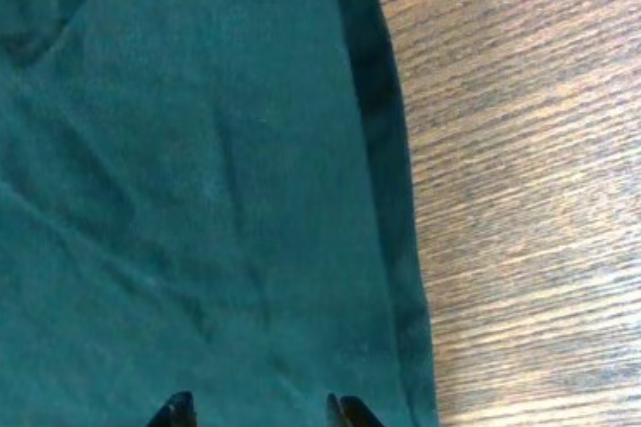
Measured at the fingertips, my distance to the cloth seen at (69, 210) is 9.5 centimetres.
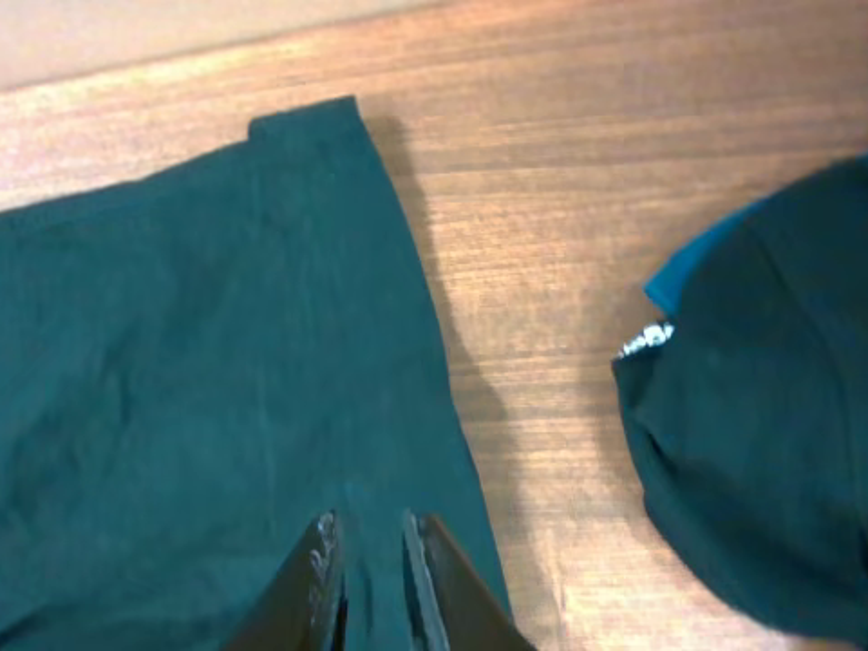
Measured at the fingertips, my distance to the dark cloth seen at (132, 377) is 22.2 centimetres.
